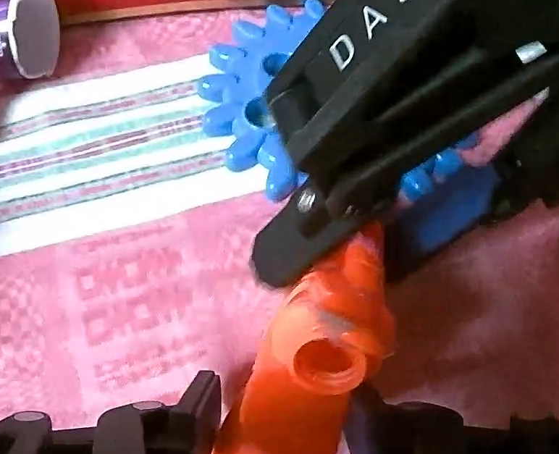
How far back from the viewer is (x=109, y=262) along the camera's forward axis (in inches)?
7.82

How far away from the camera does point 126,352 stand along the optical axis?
0.183m

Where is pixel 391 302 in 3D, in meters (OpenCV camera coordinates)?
(0.042, 0.028, 0.199)

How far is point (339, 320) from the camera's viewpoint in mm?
115

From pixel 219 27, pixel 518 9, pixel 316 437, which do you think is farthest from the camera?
pixel 219 27

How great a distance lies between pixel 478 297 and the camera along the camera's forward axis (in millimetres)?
203

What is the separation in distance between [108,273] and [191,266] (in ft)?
0.104

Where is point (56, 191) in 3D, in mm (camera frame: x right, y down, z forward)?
(-93, -15, 212)

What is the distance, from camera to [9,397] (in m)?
0.170

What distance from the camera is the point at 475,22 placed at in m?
0.077

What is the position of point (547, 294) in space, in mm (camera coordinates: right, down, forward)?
(112, 27, 205)

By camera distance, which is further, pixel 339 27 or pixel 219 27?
pixel 219 27

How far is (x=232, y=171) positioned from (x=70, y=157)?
0.071 m

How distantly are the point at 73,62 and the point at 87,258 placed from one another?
4.29 inches

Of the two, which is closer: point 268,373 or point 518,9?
point 518,9

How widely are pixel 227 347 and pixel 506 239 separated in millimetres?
125

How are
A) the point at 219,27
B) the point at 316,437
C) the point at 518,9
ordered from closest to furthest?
the point at 518,9 → the point at 316,437 → the point at 219,27

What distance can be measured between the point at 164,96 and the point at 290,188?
78mm

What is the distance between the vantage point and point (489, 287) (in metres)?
0.205

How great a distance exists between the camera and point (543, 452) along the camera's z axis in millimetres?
77

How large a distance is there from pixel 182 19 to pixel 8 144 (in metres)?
0.110

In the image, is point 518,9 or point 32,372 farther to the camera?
point 32,372

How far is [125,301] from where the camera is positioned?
192mm
